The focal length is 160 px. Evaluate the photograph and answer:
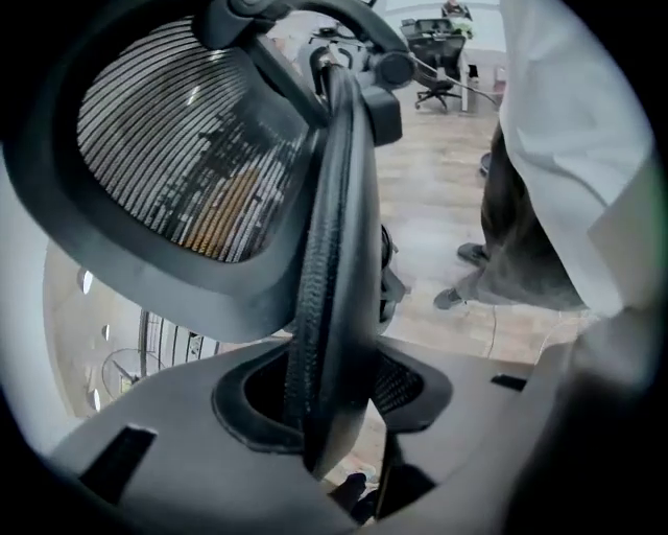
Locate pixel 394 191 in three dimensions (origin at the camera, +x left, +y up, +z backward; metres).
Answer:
(-0.506, 0.597, -1.175)

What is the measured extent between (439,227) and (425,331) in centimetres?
68.6

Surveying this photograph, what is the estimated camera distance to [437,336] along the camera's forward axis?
769 mm

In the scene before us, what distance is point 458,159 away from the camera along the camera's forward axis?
95.3 cm

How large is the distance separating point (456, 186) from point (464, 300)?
846 millimetres

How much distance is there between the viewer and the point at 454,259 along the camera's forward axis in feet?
2.758

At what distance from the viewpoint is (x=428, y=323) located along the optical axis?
0.818 metres

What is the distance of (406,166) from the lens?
1176 millimetres

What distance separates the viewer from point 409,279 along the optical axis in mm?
948

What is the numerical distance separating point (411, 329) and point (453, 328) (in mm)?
247

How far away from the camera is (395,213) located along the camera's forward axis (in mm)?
1121

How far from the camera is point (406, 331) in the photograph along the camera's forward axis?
0.866 m

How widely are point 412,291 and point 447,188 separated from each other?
0.820 metres

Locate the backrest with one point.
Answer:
(235, 276)

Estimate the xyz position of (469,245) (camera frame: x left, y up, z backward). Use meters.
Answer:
(-0.832, 0.118, -0.776)
